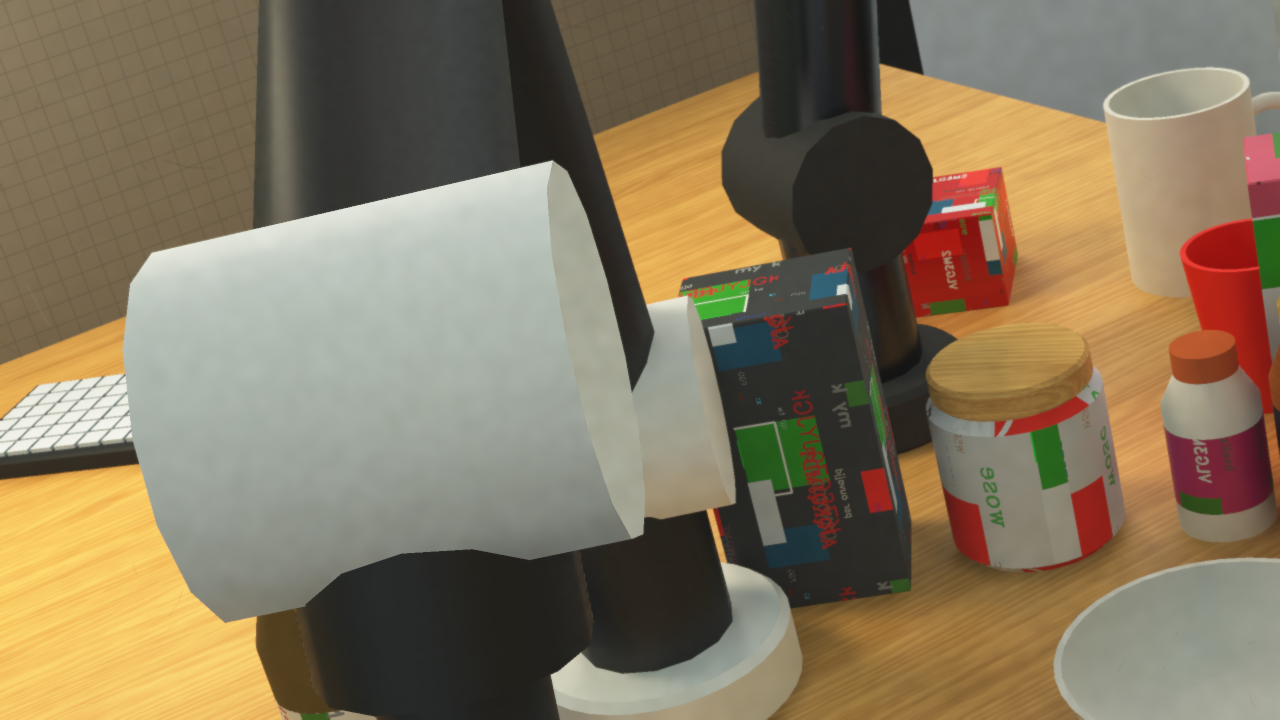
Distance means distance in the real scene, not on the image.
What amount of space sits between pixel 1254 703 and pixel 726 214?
30.18 inches

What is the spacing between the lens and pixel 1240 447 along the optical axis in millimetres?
954

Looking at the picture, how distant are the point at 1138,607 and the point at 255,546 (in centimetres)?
51.2

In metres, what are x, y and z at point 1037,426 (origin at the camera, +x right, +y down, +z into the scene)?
(0.183, 0.031, 0.955)

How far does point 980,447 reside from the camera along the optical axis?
96.5 centimetres

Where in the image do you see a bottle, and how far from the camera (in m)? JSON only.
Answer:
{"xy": [1216, 441], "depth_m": 0.953}

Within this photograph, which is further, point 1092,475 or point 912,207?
point 912,207

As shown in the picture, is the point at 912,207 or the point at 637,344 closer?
the point at 637,344

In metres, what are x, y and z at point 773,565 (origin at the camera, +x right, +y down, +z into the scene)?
(0.065, 0.100, 1.006)

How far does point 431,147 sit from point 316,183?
1.21 inches

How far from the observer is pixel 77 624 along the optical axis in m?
1.194

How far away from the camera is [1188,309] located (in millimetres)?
1210

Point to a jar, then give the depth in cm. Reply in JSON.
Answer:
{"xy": [1024, 447], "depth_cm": 95.8}

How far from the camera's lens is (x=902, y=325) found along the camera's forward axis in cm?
113.7

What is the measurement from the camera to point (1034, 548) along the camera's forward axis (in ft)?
3.213

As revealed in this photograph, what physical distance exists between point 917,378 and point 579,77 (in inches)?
29.18

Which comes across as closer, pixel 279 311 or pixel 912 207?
pixel 279 311

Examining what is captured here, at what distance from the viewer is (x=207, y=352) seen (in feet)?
1.560

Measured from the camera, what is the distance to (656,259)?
1501 mm
